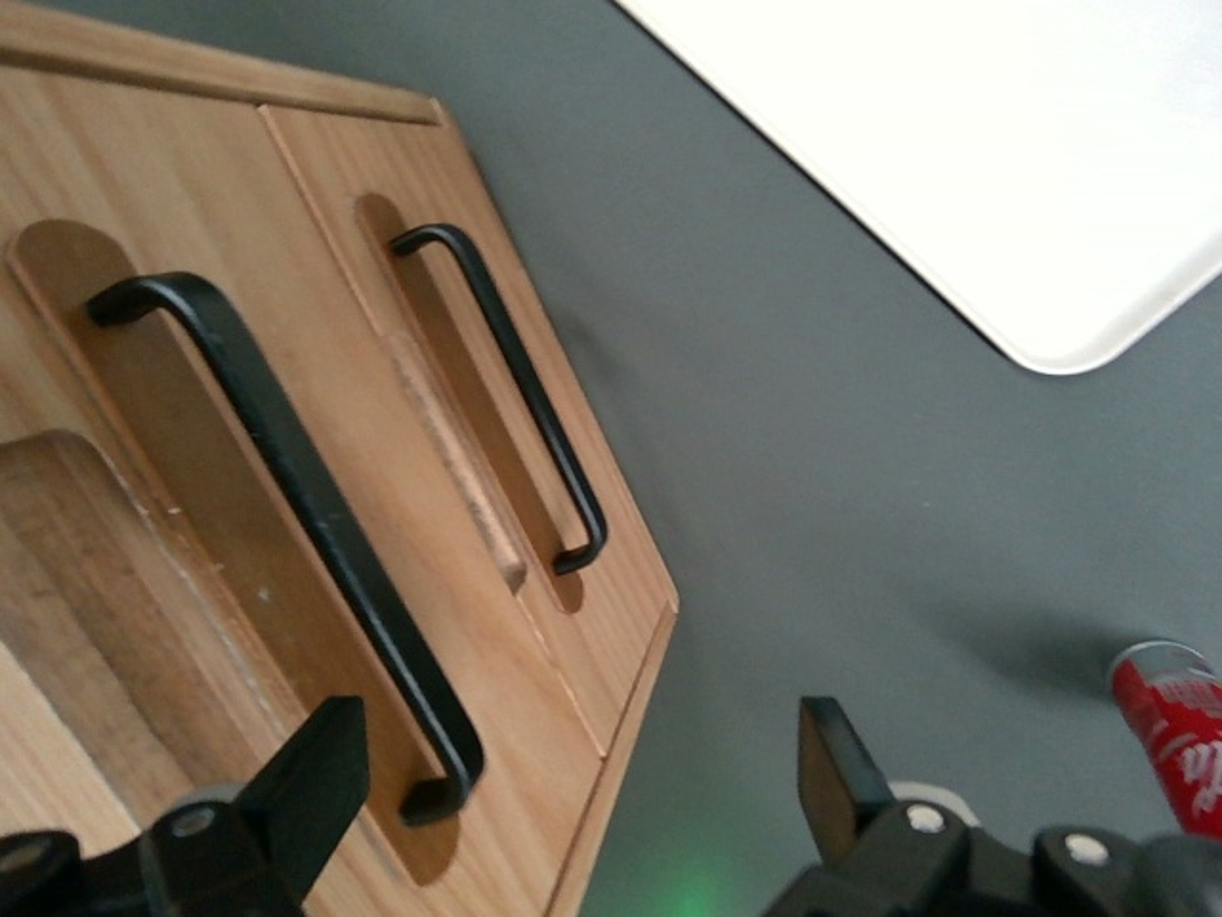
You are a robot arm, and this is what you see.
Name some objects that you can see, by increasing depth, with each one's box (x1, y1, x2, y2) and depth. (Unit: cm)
1. wooden drawer cabinet: [0, 4, 676, 915]; 18.0 cm
2. white tray: [617, 0, 1222, 374]; 35.7 cm
3. red soda can: [1107, 640, 1222, 839]; 39.7 cm

